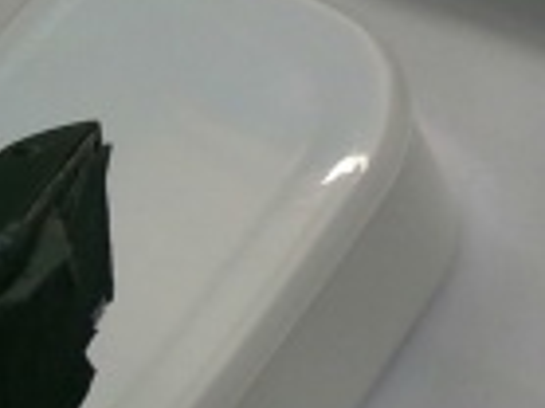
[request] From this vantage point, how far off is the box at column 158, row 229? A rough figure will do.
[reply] 16 cm
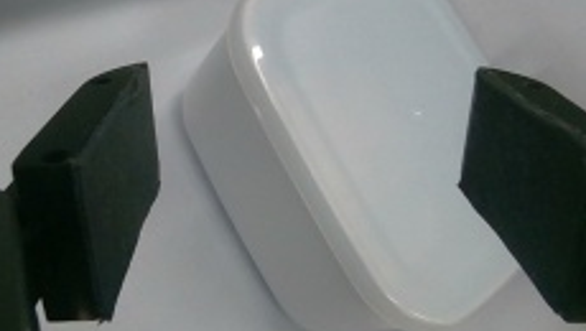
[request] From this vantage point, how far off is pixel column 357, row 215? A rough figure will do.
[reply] 16 cm
